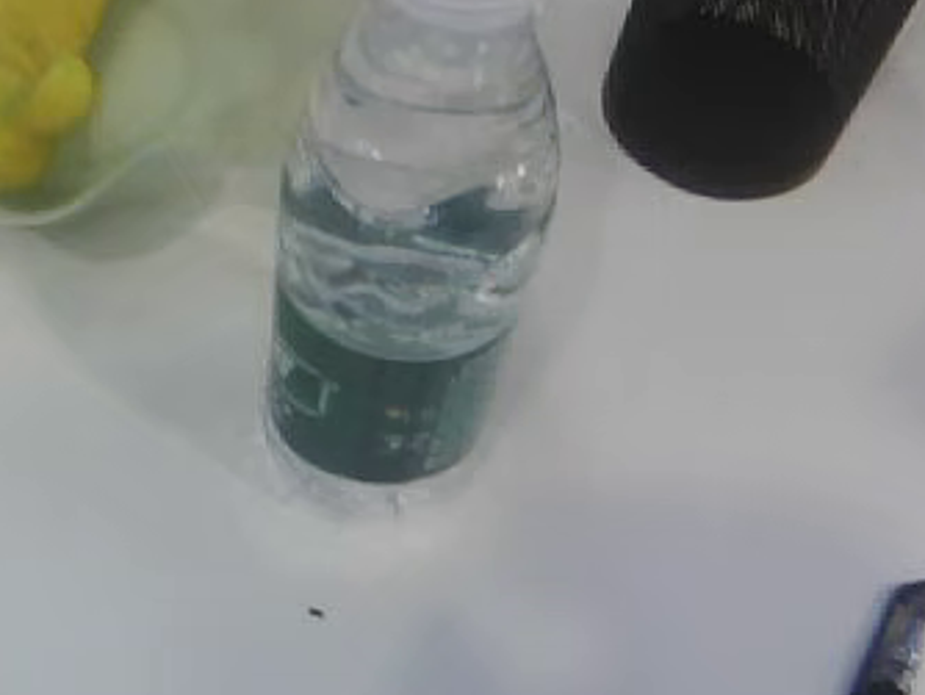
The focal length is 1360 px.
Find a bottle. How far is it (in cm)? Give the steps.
Location: (416, 189)
Edge pixels: (297, 142), (550, 215)
Apparent size = √((550 - 297)² + (215 - 142)²) = 263 px
Actual size ≈ 5.5 cm
Distance = focal length × actual size / apparent size = 1360 × 5.5 / 263 = 28.4 cm
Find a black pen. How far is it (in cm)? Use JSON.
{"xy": [879, 693], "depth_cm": 35.3}
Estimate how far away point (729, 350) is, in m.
0.414
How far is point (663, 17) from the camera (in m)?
0.412
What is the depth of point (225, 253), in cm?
41.5
